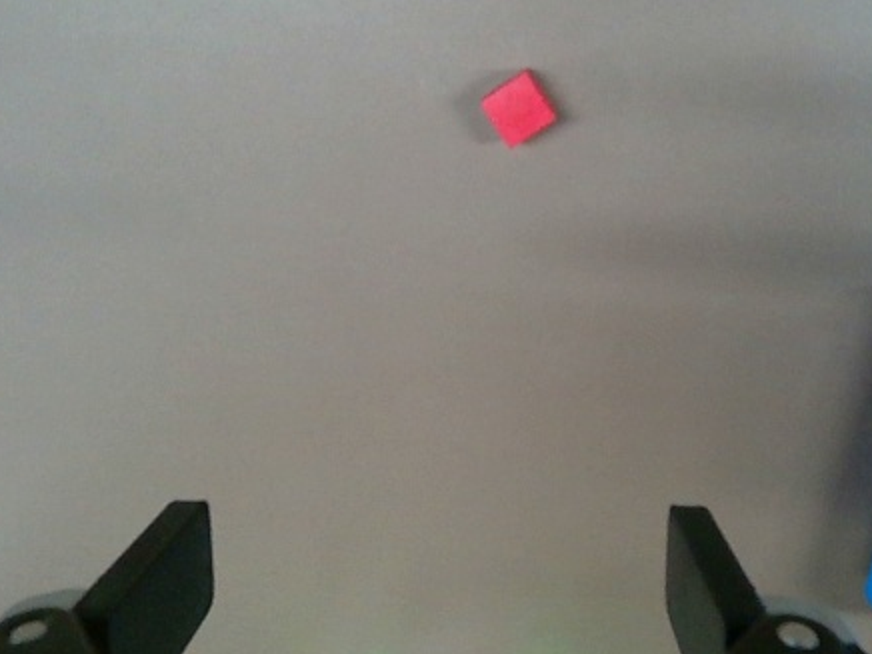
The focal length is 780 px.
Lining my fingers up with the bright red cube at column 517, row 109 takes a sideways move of 3cm right.
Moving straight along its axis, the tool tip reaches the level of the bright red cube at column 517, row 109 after 33cm.
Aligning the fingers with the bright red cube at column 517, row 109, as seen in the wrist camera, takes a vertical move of 13cm up.
